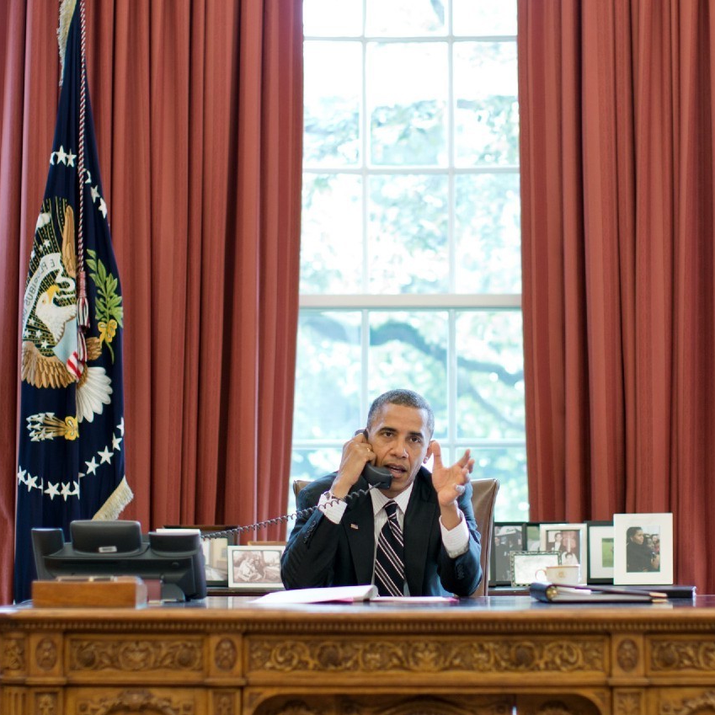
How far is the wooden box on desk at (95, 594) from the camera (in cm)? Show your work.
Edge pixels: (31, 592), (159, 592)
Actual size ≈ 27.8 cm
Apparent size = 159 - 31 = 128 px
Focal length ≈ 1530 px
Distance = focal length * actual size / apparent size = 1530 * 27.8 / 128 = 332.3 cm
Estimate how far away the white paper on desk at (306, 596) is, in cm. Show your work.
Edge pixels: (256, 599), (376, 593)
Actual size ≈ 27.8 cm
Apparent size = sqrt((376 - 256)^2 + (599 - 593)^2) = 120 px
Distance = focal length * actual size / apparent size = 1530 * 27.8 / 120 = 354.4 cm
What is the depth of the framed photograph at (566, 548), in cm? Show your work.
Edge pixels: (578, 523), (578, 583)
Actual size ≈ 18.6 cm
Apparent size = 583 - 523 = 60 px
Distance = focal length * actual size / apparent size = 1530 * 18.6 / 60 = 474.3 cm
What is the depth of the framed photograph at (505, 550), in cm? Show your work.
Edge pixels: (510, 522), (505, 586)
Actual size ≈ 19.7 cm
Apparent size = sqrt((510 - 505)^2 + (586 - 522)^2) = 64 px
Distance = focal length * actual size / apparent size = 1530 * 19.7 / 64 = 471.0 cm
